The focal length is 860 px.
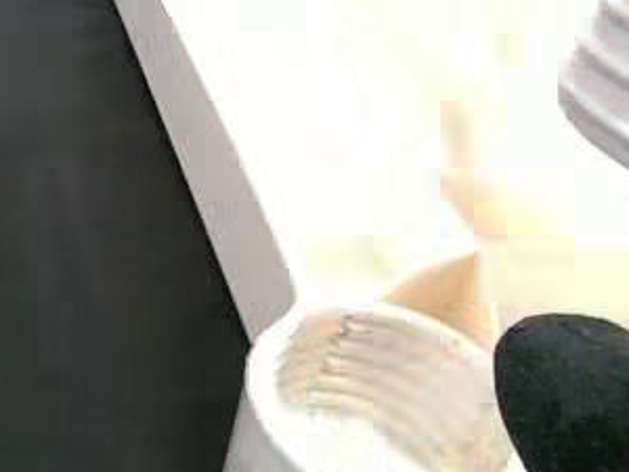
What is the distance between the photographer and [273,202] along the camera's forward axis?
0.770 ft

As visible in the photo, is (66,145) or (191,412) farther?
(66,145)

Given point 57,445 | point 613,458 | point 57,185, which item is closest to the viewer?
point 613,458

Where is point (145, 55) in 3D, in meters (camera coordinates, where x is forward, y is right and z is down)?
(0.334, -0.067, -0.071)

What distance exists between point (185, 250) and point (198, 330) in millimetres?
37

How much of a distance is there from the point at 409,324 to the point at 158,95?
16.2cm

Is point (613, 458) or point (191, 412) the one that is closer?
point (613, 458)

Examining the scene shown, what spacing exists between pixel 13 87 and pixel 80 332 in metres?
0.136

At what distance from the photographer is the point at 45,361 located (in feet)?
0.750

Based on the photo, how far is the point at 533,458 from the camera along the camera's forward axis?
0.095 metres

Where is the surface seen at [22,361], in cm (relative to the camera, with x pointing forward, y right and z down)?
(22.6, -8.0, 3.5)

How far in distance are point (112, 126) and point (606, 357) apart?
0.266 m

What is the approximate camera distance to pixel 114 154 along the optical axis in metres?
0.312

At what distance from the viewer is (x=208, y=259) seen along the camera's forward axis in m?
0.280

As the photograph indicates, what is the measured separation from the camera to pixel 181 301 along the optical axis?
260 millimetres

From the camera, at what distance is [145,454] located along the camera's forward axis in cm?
21.4

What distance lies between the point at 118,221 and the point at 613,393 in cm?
22.2

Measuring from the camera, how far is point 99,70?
1.159 feet

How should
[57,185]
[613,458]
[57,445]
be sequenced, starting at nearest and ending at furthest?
[613,458] → [57,445] → [57,185]

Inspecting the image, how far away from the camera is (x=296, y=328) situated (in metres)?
0.192

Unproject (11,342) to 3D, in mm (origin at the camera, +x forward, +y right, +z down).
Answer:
(231, -85, 30)

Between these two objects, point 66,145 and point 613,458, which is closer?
point 613,458

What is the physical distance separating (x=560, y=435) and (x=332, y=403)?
0.131m
